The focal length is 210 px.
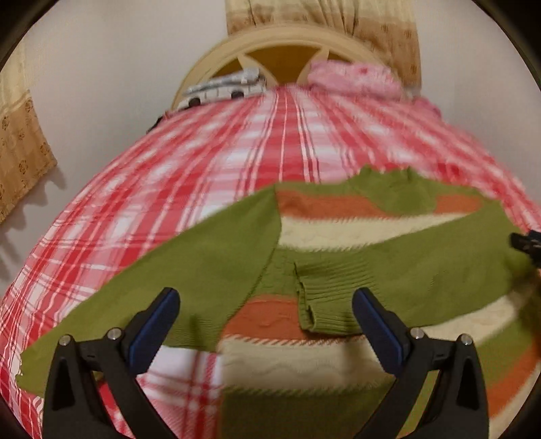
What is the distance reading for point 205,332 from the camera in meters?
0.132

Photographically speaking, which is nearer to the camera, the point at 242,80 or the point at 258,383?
the point at 258,383

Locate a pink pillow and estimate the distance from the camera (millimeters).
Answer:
(355, 79), 826 millimeters

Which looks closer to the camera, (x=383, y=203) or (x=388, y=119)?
(x=383, y=203)

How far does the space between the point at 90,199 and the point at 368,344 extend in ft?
1.946

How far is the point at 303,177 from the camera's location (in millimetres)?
283

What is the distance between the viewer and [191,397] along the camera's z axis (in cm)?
10.8

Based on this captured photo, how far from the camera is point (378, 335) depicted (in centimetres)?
7.6

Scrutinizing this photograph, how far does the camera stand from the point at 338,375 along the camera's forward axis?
0.107m

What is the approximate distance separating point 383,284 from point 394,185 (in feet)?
0.525

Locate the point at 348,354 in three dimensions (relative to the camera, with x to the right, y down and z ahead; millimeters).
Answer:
(58, 86, 116)

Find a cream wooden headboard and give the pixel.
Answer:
(284, 44)

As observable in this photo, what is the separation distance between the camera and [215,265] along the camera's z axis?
0.609 ft

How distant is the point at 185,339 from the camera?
135mm

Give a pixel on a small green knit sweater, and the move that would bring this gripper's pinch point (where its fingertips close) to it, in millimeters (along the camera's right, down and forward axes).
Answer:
(338, 270), offset (63, -1, 34)

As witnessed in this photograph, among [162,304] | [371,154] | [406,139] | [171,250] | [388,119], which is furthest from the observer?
[388,119]

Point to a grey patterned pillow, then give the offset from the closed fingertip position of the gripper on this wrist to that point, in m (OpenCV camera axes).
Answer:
[227, 88], offset (-0.228, -0.898, 0.892)

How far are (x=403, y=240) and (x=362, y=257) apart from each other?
0.051 meters

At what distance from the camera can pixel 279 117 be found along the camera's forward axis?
56.1 centimetres

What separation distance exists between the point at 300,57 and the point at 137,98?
1.405 metres

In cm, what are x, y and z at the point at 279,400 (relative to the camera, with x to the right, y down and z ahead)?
(1.0, 11.0, 10.0)
